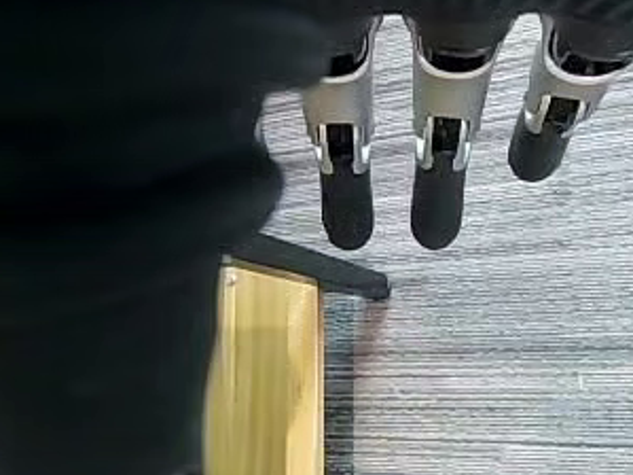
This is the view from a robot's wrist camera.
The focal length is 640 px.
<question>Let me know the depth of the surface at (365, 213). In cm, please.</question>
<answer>Roughly 17.2 cm from the viewpoint.</answer>
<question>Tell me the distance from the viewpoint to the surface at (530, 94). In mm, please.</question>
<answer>The camera is 141 mm from the surface at (530, 94).</answer>
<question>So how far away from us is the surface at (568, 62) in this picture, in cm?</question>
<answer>Depth: 11.1 cm.</answer>
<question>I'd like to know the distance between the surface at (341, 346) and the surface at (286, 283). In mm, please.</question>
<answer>About 119 mm, straight-line.</answer>
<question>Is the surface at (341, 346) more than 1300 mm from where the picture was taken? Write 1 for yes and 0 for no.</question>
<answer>0</answer>
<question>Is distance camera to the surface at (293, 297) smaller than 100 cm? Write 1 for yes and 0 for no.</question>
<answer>1</answer>
